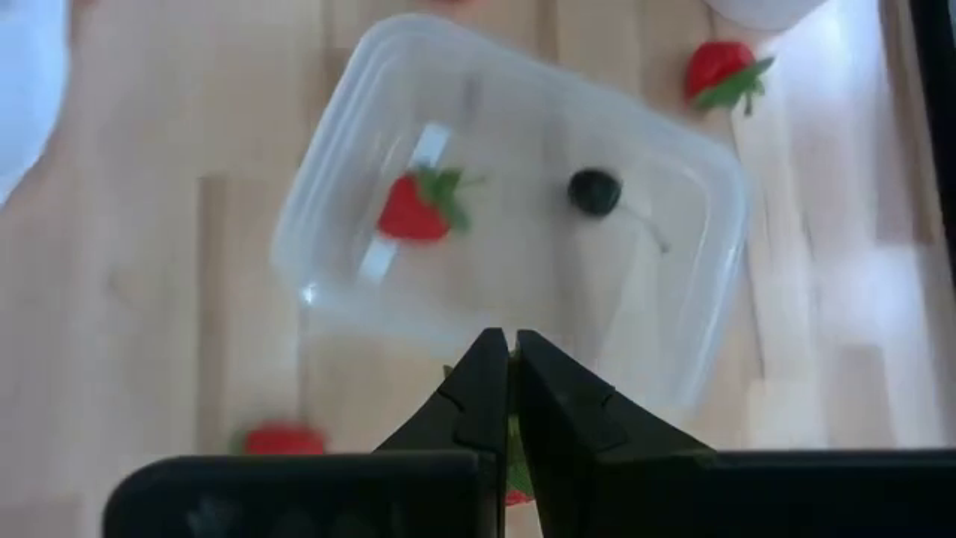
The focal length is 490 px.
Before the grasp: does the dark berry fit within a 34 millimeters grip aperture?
yes
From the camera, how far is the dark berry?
~229 millimeters
